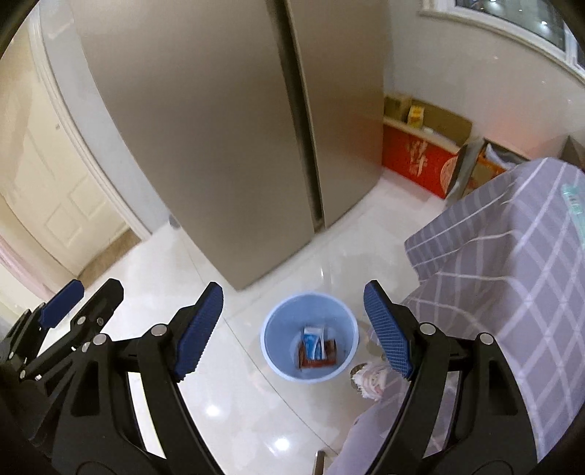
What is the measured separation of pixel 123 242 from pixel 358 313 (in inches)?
60.79

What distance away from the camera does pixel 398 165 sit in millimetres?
1124

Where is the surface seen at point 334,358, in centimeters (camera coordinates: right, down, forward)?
(13.4, 39.8, 66.1)

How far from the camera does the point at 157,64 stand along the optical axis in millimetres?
278

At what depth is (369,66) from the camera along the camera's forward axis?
60.9cm

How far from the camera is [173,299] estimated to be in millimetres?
948

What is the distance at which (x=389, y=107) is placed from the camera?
3.054 feet

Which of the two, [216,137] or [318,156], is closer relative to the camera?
[216,137]

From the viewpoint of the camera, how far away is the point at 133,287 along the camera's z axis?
1028 mm

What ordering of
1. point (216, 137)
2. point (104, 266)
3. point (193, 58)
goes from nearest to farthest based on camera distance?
point (193, 58) < point (216, 137) < point (104, 266)

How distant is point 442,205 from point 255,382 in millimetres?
1182

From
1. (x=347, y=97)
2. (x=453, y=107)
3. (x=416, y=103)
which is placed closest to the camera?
(x=347, y=97)

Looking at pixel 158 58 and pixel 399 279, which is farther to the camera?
pixel 399 279

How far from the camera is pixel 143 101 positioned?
1.017 feet

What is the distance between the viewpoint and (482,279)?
0.152 m

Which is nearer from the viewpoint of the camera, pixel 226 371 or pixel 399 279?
pixel 226 371

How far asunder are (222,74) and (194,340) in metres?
0.504

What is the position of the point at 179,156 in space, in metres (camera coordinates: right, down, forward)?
(-0.253, -0.178, 0.440)

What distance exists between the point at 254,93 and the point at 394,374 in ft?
1.910

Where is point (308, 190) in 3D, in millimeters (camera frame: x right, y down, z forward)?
(60, -178, 846)

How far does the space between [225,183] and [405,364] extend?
576 mm

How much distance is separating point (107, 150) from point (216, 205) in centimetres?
83.4

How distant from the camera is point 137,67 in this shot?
25.6 centimetres
